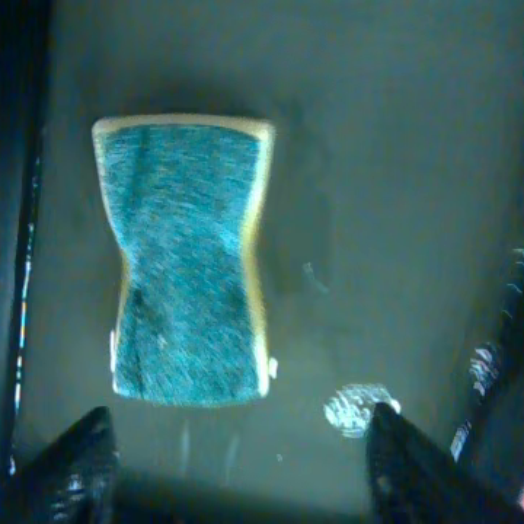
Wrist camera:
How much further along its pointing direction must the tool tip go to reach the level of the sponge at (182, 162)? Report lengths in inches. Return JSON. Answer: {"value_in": 2.6}
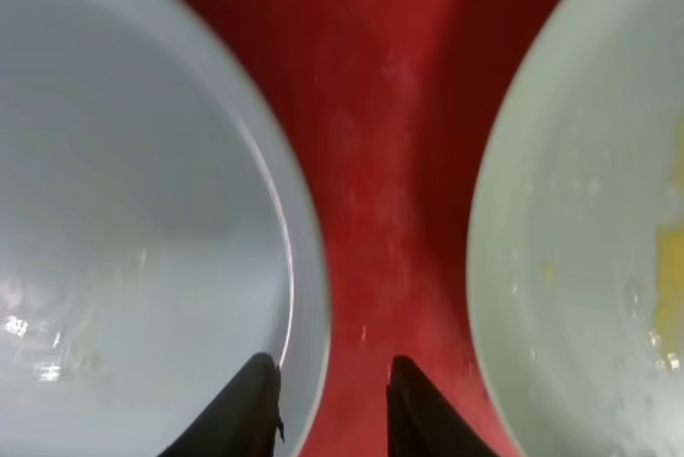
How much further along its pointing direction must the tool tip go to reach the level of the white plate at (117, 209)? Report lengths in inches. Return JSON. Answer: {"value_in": 1.1}
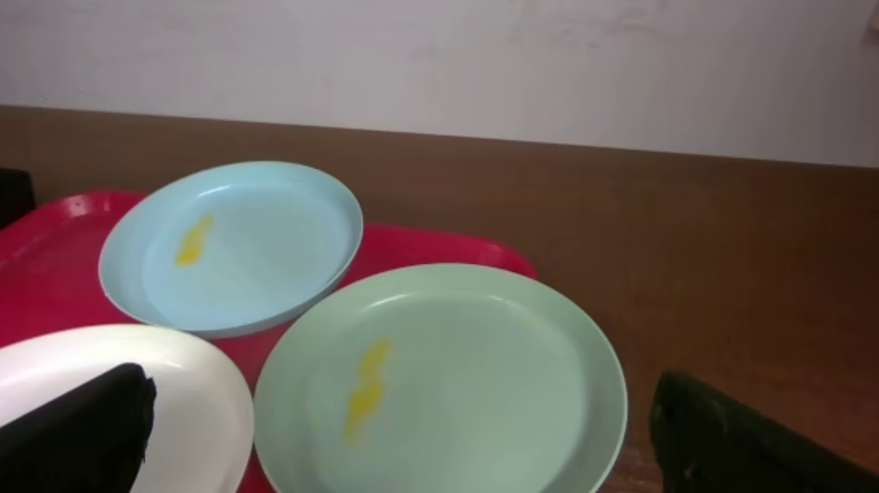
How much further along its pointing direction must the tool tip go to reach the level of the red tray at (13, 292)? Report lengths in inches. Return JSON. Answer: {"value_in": 9.3}
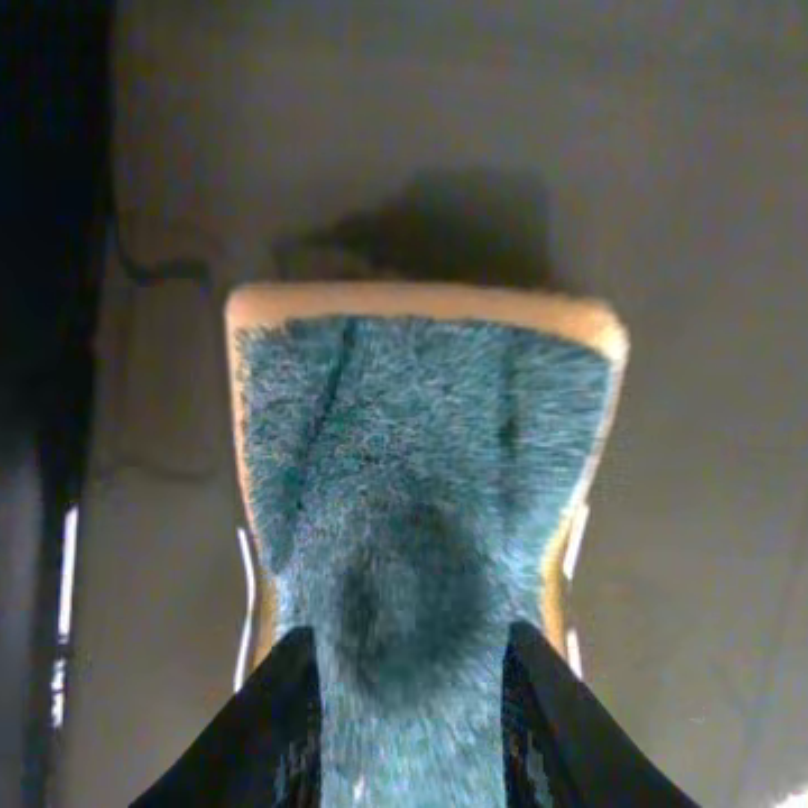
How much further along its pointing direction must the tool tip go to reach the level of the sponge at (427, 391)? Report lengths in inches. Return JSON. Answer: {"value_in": 0.5}
